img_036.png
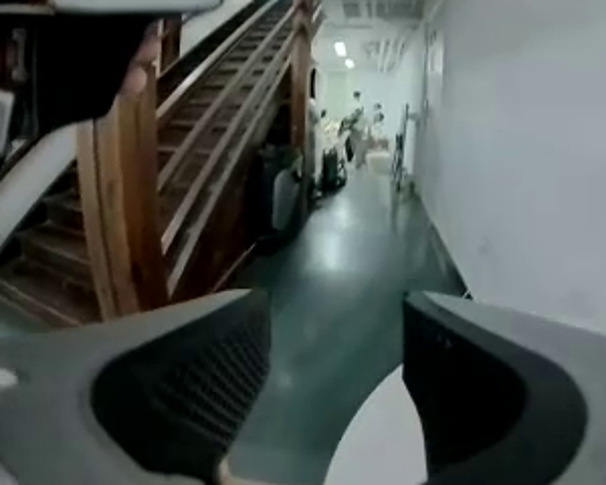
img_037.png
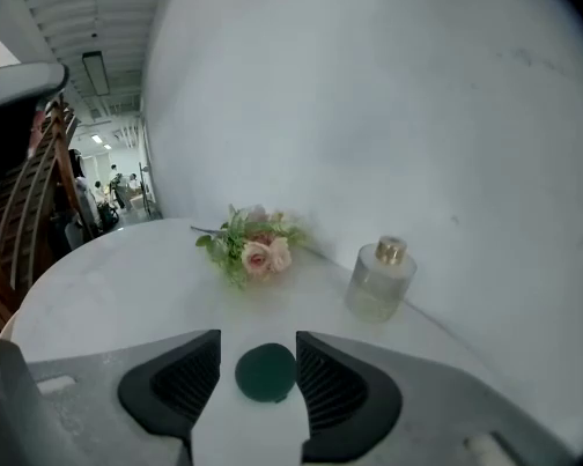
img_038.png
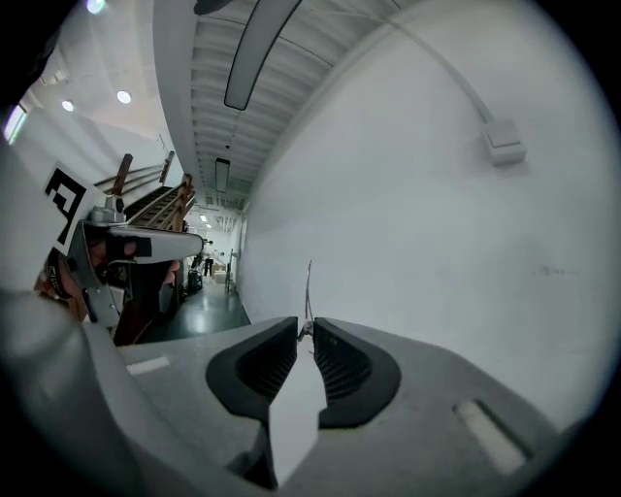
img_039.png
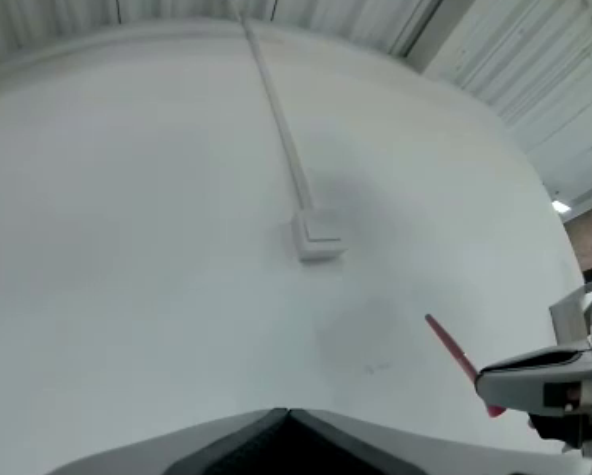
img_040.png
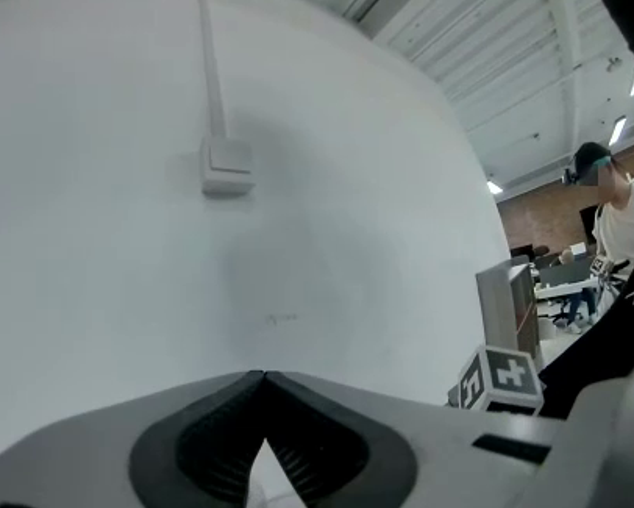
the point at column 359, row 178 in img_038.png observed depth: 1.6 ft
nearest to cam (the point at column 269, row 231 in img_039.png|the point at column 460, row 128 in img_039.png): The point at column 269, row 231 in img_039.png
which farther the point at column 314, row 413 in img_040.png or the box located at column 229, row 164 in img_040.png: The box located at column 229, row 164 in img_040.png
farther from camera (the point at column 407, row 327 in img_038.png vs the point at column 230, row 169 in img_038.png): The point at column 230, row 169 in img_038.png
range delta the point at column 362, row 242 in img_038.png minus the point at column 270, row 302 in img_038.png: -2.4 ft
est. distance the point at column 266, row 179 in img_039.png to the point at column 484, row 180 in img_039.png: 2.9 ft
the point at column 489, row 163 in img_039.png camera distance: 3.2 ft
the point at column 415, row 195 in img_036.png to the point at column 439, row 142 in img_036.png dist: 4.0 ft
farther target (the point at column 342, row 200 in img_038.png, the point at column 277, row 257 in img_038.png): The point at column 277, row 257 in img_038.png
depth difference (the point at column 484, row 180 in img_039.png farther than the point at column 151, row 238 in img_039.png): 1.6 ft
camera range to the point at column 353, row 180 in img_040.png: 1.9 ft
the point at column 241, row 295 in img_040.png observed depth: 1.1 ft
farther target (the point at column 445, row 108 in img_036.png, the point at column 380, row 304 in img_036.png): The point at column 445, row 108 in img_036.png
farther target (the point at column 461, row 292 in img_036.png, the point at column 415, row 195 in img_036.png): The point at column 415, row 195 in img_036.png
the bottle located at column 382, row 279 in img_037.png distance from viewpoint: 0.6 ft
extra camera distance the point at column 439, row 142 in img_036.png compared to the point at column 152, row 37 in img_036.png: 7.6 ft
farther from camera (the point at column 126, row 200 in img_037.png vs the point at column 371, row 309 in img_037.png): The point at column 126, row 200 in img_037.png
